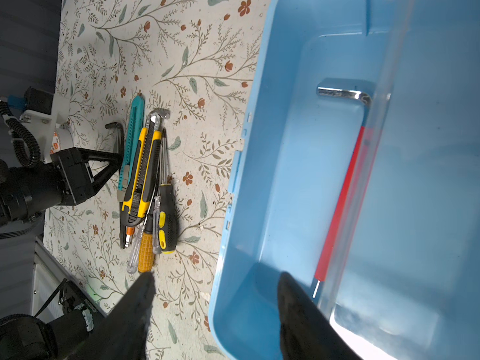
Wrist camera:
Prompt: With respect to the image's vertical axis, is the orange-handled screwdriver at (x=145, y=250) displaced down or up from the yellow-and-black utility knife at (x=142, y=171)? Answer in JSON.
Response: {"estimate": "down"}

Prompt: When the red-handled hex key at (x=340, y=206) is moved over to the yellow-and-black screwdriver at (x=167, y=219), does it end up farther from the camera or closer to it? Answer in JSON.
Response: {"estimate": "farther"}

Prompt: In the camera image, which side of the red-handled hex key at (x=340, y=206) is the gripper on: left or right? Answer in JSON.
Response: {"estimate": "left"}

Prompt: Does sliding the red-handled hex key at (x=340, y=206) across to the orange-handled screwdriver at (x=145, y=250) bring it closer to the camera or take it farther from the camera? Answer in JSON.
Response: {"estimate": "farther"}

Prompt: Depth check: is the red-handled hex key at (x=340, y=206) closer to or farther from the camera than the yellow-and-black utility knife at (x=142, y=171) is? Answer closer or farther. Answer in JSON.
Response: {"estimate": "closer"}

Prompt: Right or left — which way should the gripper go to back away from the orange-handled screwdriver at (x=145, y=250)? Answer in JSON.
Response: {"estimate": "right"}

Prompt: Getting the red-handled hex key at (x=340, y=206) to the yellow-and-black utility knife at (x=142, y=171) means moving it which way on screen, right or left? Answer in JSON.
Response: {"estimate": "left"}

